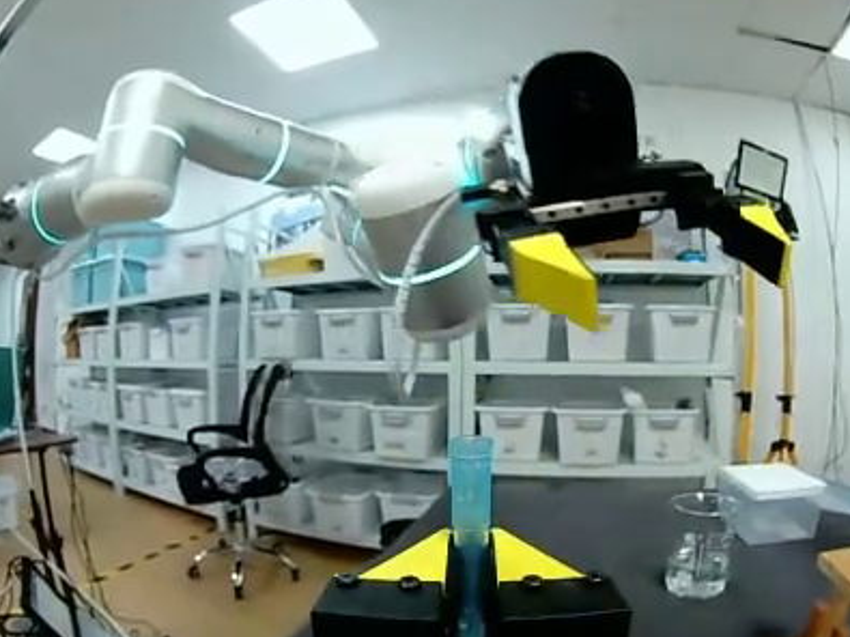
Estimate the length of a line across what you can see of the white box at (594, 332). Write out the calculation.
Physical size ≈ 25.6 cm
Endpoints: (567, 332), (629, 332)
Apparent size = 629 − 567 = 62 px
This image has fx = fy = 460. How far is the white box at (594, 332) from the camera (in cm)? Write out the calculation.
Depth = focal length × physical size ÷ apparent size = 460 × 25.6 ÷ 62 = 189.9 cm
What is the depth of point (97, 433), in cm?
264.5
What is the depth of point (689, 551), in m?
0.326
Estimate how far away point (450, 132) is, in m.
2.408
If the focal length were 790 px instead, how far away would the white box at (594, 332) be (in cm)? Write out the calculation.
Depth = focal length × physical size ÷ apparent size = 790 × 25.6 ÷ 62 = 326.2 cm
